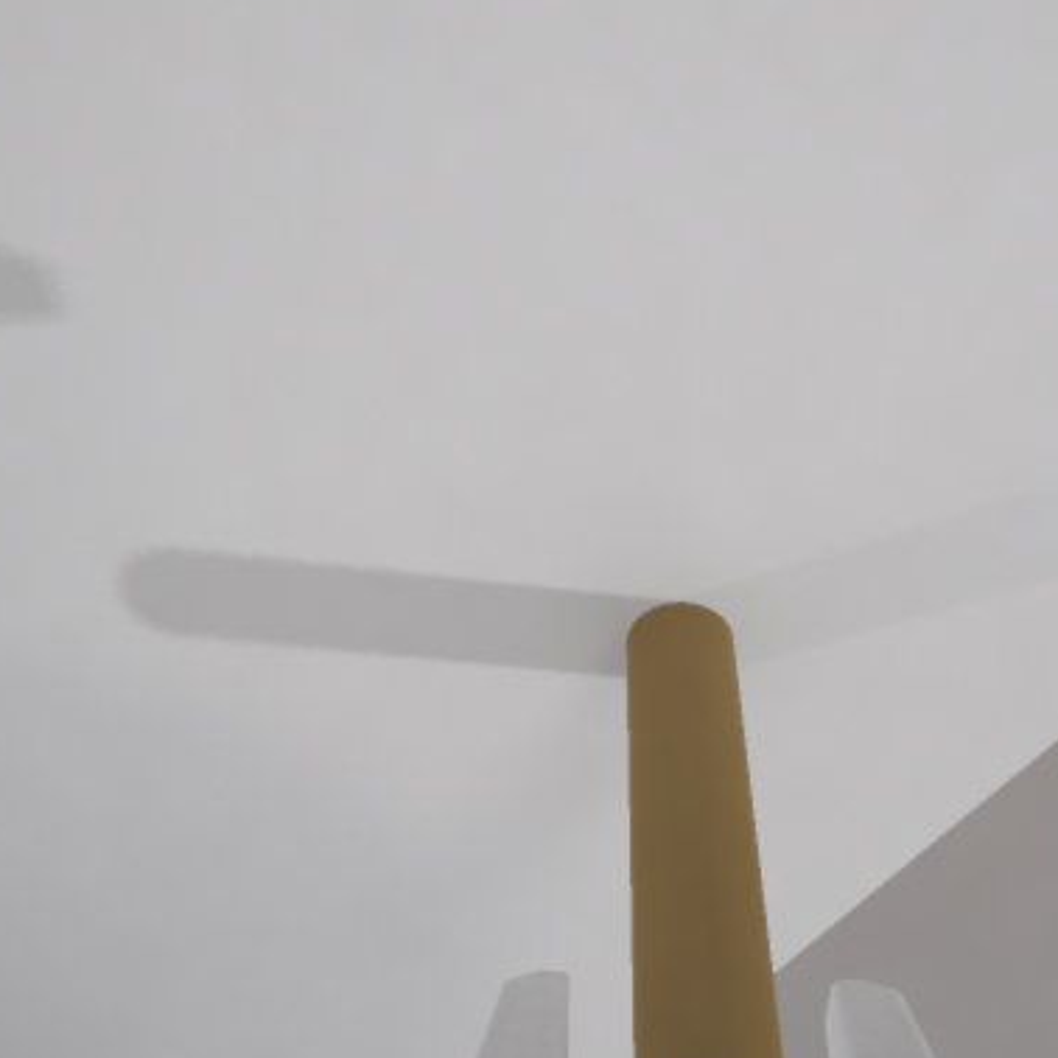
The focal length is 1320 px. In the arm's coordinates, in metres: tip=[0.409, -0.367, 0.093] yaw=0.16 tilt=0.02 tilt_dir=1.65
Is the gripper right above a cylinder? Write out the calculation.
Cylinder: at (698, 902)
Spot straight below the gripper: (659, 389)
Gap right in the image ≈ 0.005 m
Gap up in the image ≈ -0.041 m
Image right, in the arm's axes = (cos(yaw), sin(yaw)) = (cos(0.16), sin(0.16)) = (0.987, 0.159)
Image up, in the arm's axes = (-sin(yaw), cos(yaw)) = (-0.159, 0.987)
Move = gap right × image right + gap up × image up = 0.005 × (0.987, 0.159) + (-0.041) × (-0.159, 0.987) = (0.011, -0.040) m
Goal = tip + move = (0.409, -0.367) + (0.011, -0.040) = (0.420, -0.407) m
Distance to move = √(0.011² + (-0.040)²) = 0.041 m
Lined up (within 0.02 m)? 0.041 ≥ 0.02, so no
